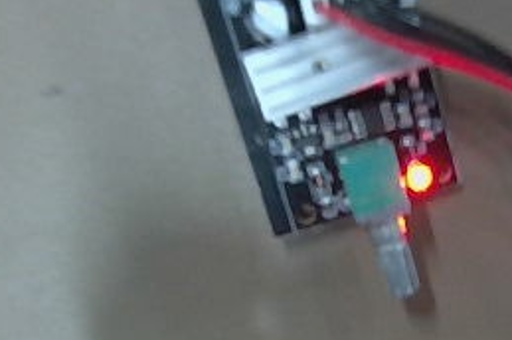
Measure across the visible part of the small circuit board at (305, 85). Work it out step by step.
Real size ~ 3.2 cm
Edges: (234, 105), (411, 57)
Size in the image = sqrt((411 - 234)**2 + (105 - 57)**2) = 183 px
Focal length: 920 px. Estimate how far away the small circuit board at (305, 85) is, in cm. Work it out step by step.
Depth = focal length * real size / size in the image = 920 * 3.2 / 183 = 16.1 cm
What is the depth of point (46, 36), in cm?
16.1
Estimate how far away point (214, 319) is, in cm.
17.6
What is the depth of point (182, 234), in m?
0.172
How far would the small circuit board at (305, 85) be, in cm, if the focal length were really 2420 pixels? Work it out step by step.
Depth = focal length * real size / size in the image = 2420 * 3.2 / 183 = 42.3 cm
